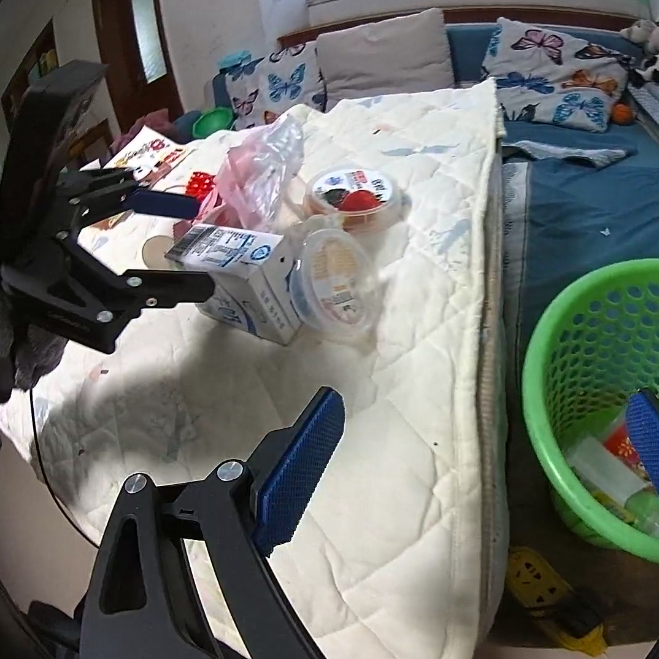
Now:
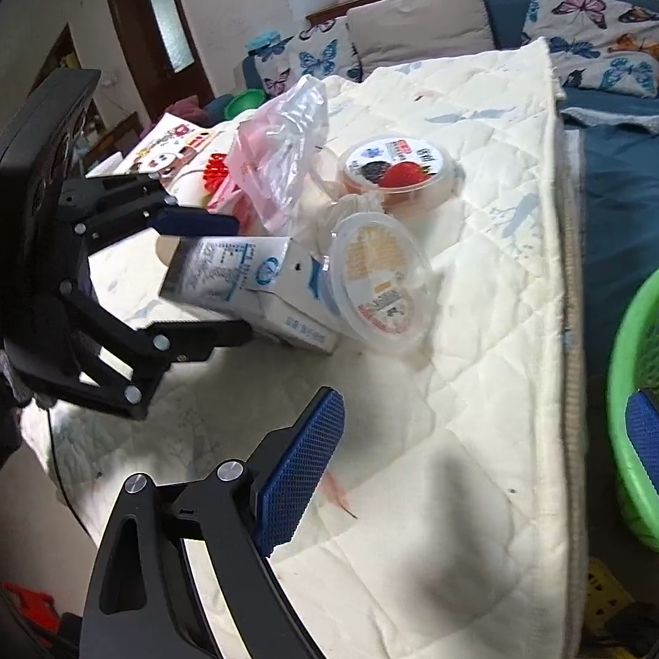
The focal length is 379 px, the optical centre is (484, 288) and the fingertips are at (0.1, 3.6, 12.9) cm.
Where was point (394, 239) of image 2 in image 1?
[350, 252]
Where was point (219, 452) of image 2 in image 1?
[200, 425]
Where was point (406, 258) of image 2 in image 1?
[358, 268]
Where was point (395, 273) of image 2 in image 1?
[349, 279]
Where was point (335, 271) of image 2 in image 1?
[304, 271]
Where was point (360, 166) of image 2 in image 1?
[324, 192]
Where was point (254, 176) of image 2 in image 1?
[241, 193]
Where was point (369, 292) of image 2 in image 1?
[330, 290]
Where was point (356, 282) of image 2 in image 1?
[320, 281]
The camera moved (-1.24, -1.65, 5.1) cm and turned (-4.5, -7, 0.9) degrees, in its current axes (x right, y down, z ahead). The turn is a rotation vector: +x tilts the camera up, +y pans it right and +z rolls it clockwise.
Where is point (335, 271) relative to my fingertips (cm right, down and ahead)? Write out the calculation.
Same point in image 1: (304, 271)
Lens distortion: significant, but it mostly cancels in the depth
Without the rotation = (304, 271) rotated by (4.5, 7, -0.9) degrees = (357, 245)
Disparity in y = 245 - 271 = -26 px
Pixels from centre = 245 - 288 = -43 px
Depth = (focal length × move down - pixels from centre × move ahead) / disparity = (379 × (-1.65) - (-43) × 5.1) / (-26) = (-625.35 - (-219.3)) / (-26) = -406.05 / (-26) = 15.6 cm
Right of the camera ≈ -6.5 cm
Down from the camera ≈ -0.7 cm
Offset = (right, down, depth) - fingertips = (-6.5, -0.7, 15.6) - (0.1, 3.6, 12.9) = (-6.6, -4.3, 2.7) cm
Between the fingers? no
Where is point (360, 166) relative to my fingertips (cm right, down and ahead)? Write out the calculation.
Same point in image 1: (324, 192)
Lens distortion: too large to triangulate
Depth by eye ≈ 26.2 cm
Right of the camera ≈ -9.2 cm
Down from the camera ≈ -9.1 cm
Offset = (right, down, depth) - fingertips = (-9.2, -9.1, 26.2) - (0.1, 3.6, 12.9) = (-9.3, -12.7, 13.3) cm
Between the fingers? no
